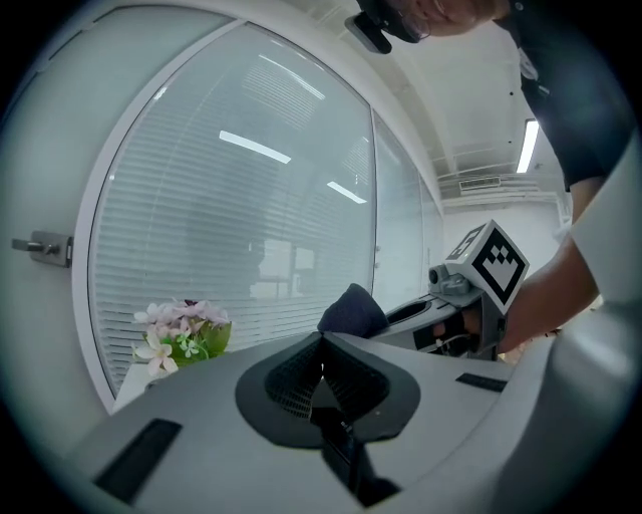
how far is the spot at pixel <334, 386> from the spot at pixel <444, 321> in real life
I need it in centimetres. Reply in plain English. Straight-line distance, the spot at pixel <444, 321> to the spot at pixel <334, 386>: 11.1 centimetres.
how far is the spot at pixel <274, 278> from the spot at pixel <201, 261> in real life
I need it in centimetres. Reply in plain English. Straight-line distance, the spot at pixel <201, 261> to the spot at pixel <274, 278>: 21.5 centimetres.
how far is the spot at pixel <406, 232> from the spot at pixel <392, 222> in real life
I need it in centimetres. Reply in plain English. Straight-line distance, the spot at pixel <392, 222> to the spot at pixel <406, 232>: 28.6 centimetres.
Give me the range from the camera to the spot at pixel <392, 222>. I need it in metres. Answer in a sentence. From the lens, the spot at pixel <392, 222> is about 0.967 metres away.
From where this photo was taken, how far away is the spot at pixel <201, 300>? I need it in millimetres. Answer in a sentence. Measured from the camera, the spot at pixel <201, 300> is 326 millimetres away.
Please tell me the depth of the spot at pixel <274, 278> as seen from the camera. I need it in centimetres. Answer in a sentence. In camera coordinates, the spot at pixel <274, 278> has a depth of 46.2 centimetres.
